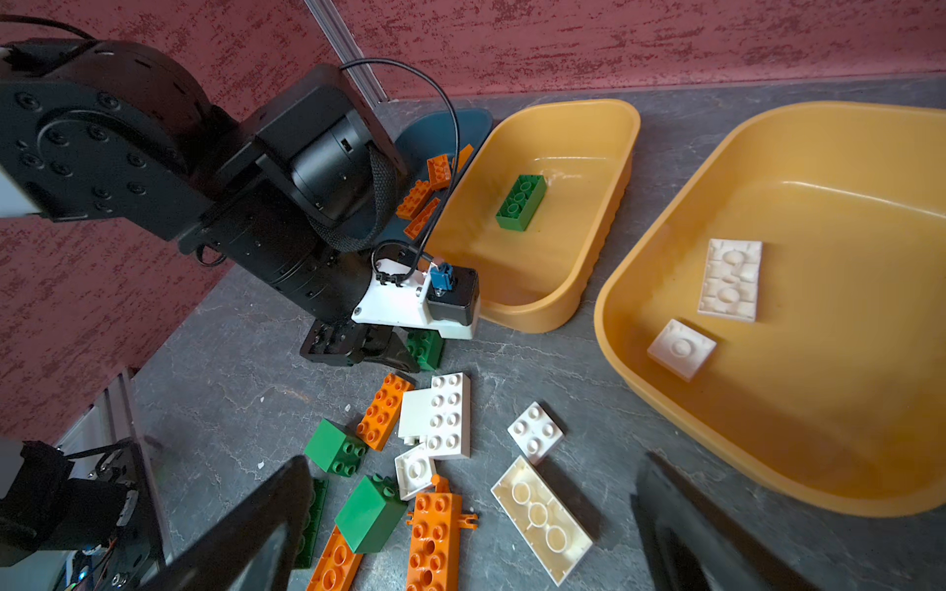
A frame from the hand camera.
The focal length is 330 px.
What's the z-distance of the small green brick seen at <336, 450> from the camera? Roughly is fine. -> Measured from the camera, the small green brick seen at <336, 450> is 30 centimeters away.
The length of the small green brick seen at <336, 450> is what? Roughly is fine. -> The length of the small green brick seen at <336, 450> is about 5 centimeters.
